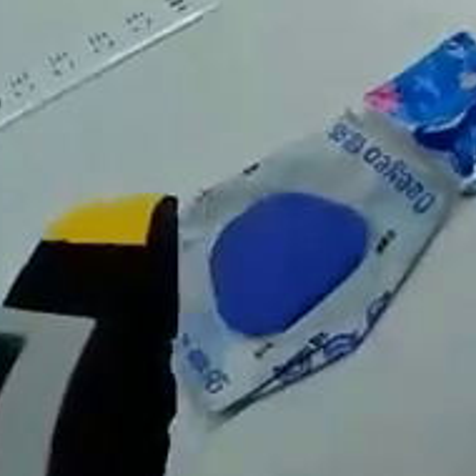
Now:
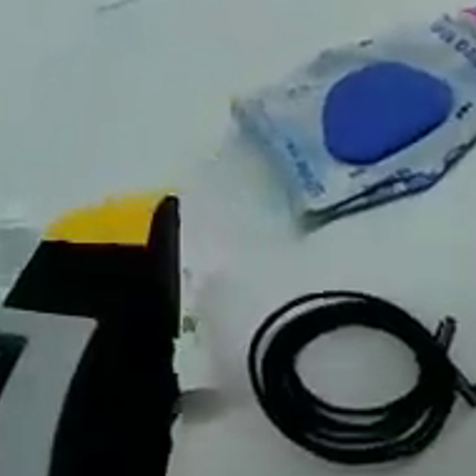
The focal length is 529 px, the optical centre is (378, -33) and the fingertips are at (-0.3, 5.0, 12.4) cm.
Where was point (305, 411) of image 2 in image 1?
out of view
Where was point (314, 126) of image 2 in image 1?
[203, 294]
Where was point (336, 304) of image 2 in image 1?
out of view
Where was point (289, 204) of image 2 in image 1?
[190, 396]
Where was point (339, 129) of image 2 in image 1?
[234, 295]
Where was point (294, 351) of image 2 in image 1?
out of view
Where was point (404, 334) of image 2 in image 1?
out of view
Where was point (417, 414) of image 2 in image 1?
out of view
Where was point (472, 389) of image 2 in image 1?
out of view
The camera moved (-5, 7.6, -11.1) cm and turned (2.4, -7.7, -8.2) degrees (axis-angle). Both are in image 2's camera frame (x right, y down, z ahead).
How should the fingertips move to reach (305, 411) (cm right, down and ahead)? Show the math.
In image 1: out of view, so can't triangulate
Estimated depth: about 21.0 cm
Right of the camera: about -4.0 cm
Down from the camera: about 24.1 cm
From the fingertips = (right, down, depth) - fingertips = (-4.0, 24.1, 21.0) - (-0.3, 5.0, 12.4) = (-3.7, 19.1, 8.6) cm
Between the fingers? no
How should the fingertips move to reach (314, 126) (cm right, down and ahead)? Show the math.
In image 1: (203, 294)
Lens distortion: too large to triangulate
Estimated depth: about 37.4 cm
Right of the camera: about -4.7 cm
Down from the camera: about 11.6 cm
From the fingertips = (right, down, depth) - fingertips = (-4.7, 11.6, 37.4) - (-0.3, 5.0, 12.4) = (-4.4, 6.6, 25.0) cm
Between the fingers? no
